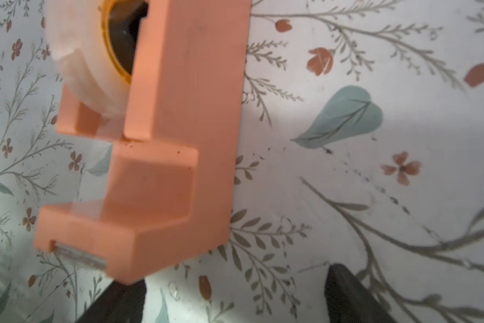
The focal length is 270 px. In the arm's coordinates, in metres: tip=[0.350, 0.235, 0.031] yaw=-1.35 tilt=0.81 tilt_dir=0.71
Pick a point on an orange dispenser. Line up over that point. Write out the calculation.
Orange dispenser: at (158, 220)
Spot straight below the gripper: (258, 269)
Gap right in the image: about -0.014 m
Gap up in the image: about 0.020 m
Image right, in the arm's axes = (cos(yaw), sin(yaw)) = (cos(-1.35), sin(-1.35)) = (0.219, -0.976)
Image up, in the arm's axes = (-sin(yaw), cos(yaw)) = (0.976, 0.219)
Move = gap right * image right + gap up * image up = -0.014 * (0.219, -0.976) + 0.020 * (0.976, 0.219) = (0.016, 0.018) m
Goal = tip + move = (0.350, 0.235) + (0.016, 0.018) = (0.366, 0.253) m
Distance to move = sqrt(0.016^2 + 0.018^2) = 0.024 m
Lined up before the move (within 0.02 m)? 0.024 >= 0.02, so no
